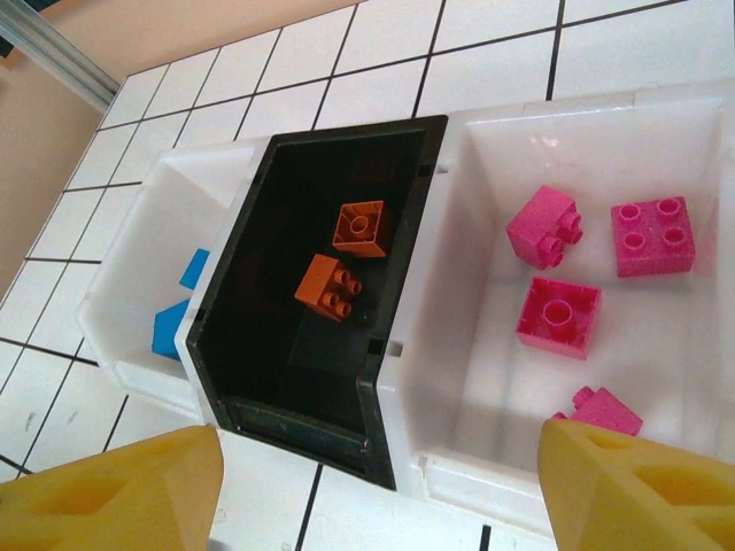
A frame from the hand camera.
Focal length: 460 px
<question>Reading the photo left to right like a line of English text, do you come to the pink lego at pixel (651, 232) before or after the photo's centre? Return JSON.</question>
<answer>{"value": "after"}</answer>
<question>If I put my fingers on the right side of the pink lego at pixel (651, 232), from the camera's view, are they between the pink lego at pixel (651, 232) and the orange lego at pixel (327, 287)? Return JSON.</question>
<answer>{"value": "no"}</answer>
